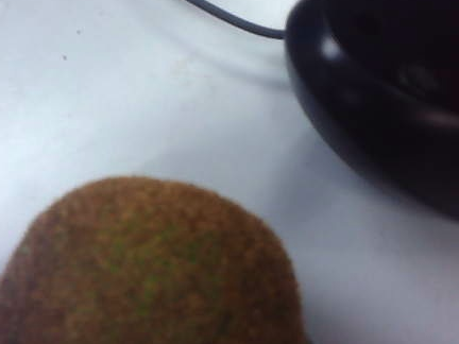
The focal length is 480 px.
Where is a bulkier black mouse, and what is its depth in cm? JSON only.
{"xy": [404, 44], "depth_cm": 8.8}
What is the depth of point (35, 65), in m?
0.149
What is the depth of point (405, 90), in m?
0.084
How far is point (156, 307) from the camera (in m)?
0.063
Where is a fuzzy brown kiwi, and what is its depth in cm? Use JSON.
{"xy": [143, 279], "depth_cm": 6.5}
